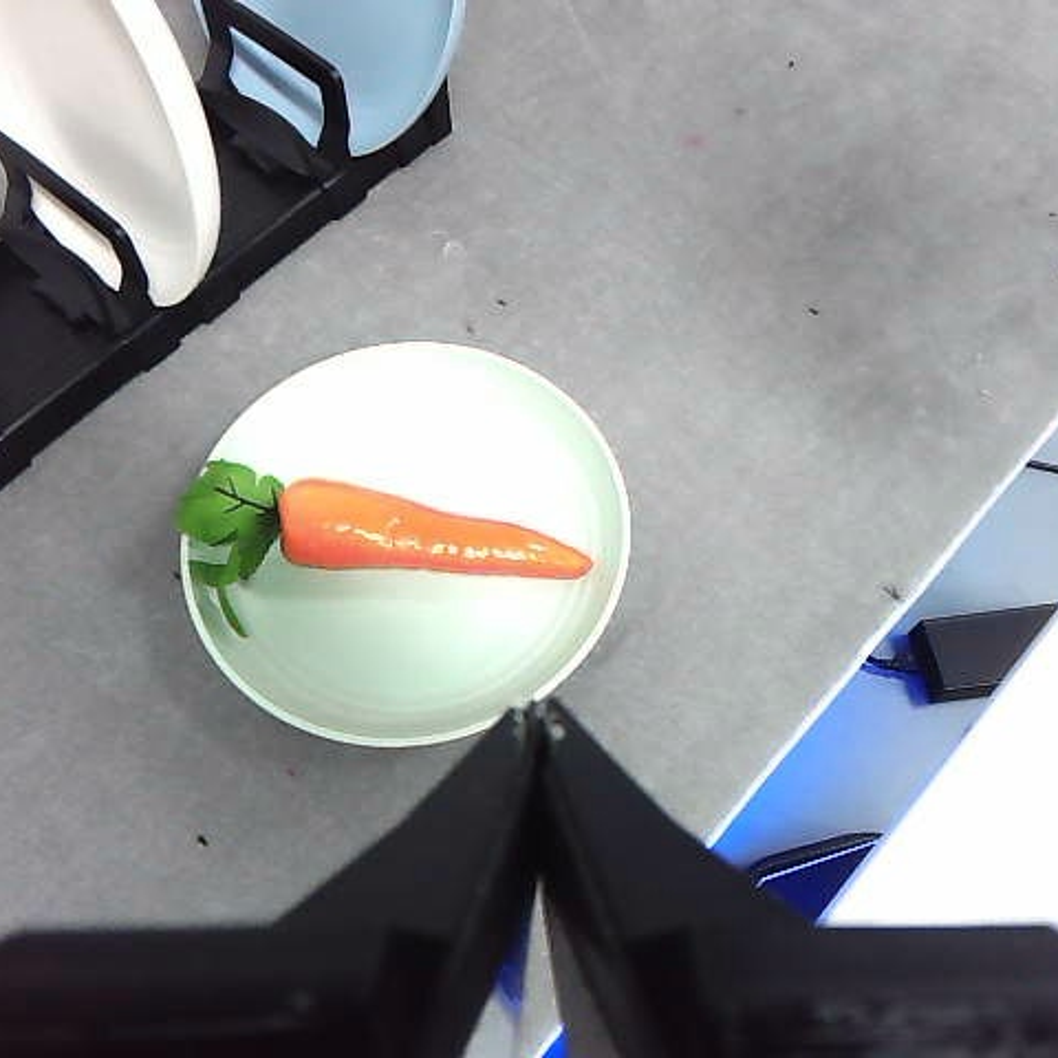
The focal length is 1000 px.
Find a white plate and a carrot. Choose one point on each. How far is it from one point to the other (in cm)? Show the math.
White plate: pixel (360, 655), depth ~ 44.8 cm
Carrot: pixel (336, 523), depth ~ 44.4 cm
Difference in the image plane ~ 6.0 cm
Depth difference = 44.8 - 44.4 = 0.4 cm
Straight-line distance = sqrt(difference in the image plane**2 + depth difference**2) = sqrt(6.0**2 + 0.4**2) = 6.0 cm
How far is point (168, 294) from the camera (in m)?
0.487
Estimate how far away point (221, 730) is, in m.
0.436
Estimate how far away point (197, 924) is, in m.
0.401
